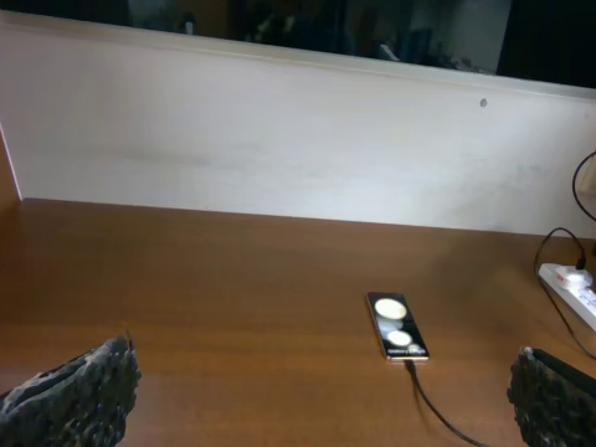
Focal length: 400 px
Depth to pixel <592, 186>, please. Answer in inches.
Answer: Roughly 39.4 inches from the viewpoint.
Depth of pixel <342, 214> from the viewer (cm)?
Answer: That's 102.1 centimeters.
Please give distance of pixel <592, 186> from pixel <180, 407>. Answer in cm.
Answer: Roughly 110.0 centimeters.
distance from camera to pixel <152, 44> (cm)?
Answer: About 83.4 centimeters.
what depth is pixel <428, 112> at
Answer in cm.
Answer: Pixel <428, 112> sits about 91.4 centimeters away.
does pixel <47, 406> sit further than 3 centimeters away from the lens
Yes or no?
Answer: yes
